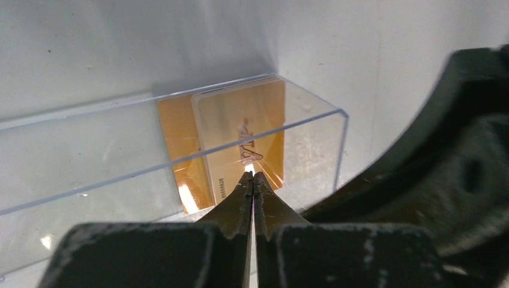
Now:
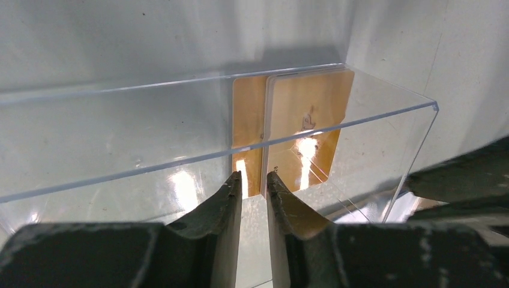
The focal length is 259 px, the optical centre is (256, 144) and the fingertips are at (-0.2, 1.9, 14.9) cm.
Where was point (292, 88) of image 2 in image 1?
[219, 103]
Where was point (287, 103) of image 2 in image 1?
[216, 117]
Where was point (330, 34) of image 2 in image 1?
[253, 47]
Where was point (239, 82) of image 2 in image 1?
[164, 103]
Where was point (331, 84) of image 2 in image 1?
[260, 95]
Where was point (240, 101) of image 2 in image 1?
[169, 120]
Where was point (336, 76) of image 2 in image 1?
[264, 87]
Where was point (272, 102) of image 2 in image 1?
[200, 119]
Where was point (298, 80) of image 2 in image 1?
[223, 96]
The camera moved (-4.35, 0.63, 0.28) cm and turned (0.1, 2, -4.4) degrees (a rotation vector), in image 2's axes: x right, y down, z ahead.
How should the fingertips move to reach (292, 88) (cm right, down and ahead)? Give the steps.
In image 1: (219, 103)
Lens distortion: small
Without the rotation = (219, 103) rotated by (-0.1, -2, 4.4) degrees = (213, 100)
Shift in x = 213 − 292 = -79 px
Pixels from centre = 213 − 256 = -43 px
Depth = (focal length × move right − pixels from centre × move ahead) ÷ shift = (259 × (-4.35) − (-43) × 0.28) ÷ (-79) = (-1126.65 − (-12.04)) ÷ (-79) = -1114.61 ÷ (-79) = 14.1 cm
Right of the camera = (x − centre x) × depth ÷ focal length = (292 − 256) × 14.1 ÷ 259 = 2.0 cm
Down from the camera = (y − centre y) × depth ÷ focal length = (88 − 144) × 14.1 ÷ 259 = -3.0 cm
Offset = (right, down, depth) − fingertips = (2.0, -3.0, 14.1) − (-0.2, 1.9, 14.9) = (2.2, -4.9, -0.8) cm
Is that point where the fingertips would close? no
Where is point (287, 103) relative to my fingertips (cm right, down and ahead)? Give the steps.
In image 1: (216, 117)
Lens distortion: small
Without the rotation = (216, 117) rotated by (-0.1, -2, 4.4) degrees = (209, 114)
Shift in x = 209 − 287 = -78 px
Pixels from centre = 209 − 256 = -47 px
Depth = (focal length × move right − pixels from centre × move ahead) ÷ shift = (259 × (-4.35) − (-47) × 0.28) ÷ (-78) = (-1126.65 − (-13.16)) ÷ (-78) = -1113.49 ÷ (-78) = 14.3 cm
Right of the camera = (x − centre x) × depth ÷ focal length = (287 − 256) × 14.3 ÷ 259 = 1.7 cm
Down from the camera = (y − centre y) × depth ÷ focal length = (103 − 144) × 14.3 ÷ 259 = -2.3 cm
Offset = (right, down, depth) − fingertips = (1.7, -2.3, 14.3) − (-0.2, 1.9, 14.9) = (1.9, -4.2, -0.6) cm
Is that point where the fingertips would close? no
